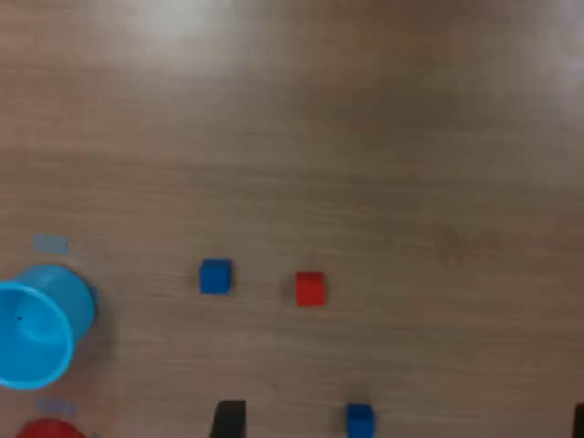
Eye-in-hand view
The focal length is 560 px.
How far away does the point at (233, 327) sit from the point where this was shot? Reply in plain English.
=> The point at (233, 327) has a depth from the camera of 55.2 cm.
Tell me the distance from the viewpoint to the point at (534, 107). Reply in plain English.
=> Measured from the camera, the point at (534, 107) is 49.5 cm away.
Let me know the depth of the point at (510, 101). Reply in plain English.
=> The point at (510, 101) lies at roughly 49.4 cm from the camera.
